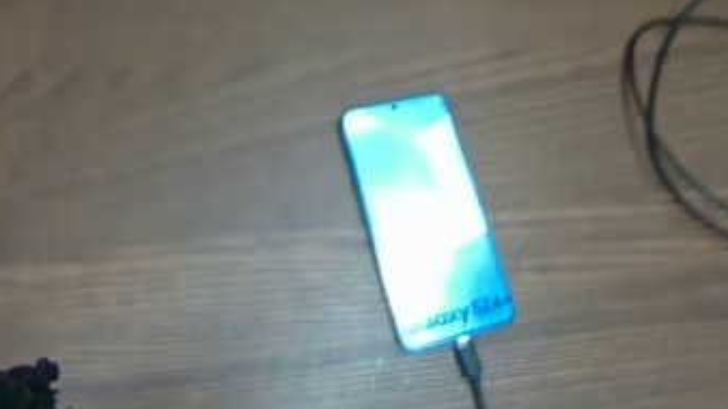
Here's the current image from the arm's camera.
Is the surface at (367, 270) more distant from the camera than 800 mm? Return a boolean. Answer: False
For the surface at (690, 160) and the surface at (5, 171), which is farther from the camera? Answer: The surface at (690, 160).
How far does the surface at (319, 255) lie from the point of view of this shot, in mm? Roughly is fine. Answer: 433 mm.
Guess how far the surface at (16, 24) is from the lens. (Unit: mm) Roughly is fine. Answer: 445 mm.
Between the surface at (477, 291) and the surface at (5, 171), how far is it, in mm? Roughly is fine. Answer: 290 mm.
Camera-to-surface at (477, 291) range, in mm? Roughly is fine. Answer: 433 mm.
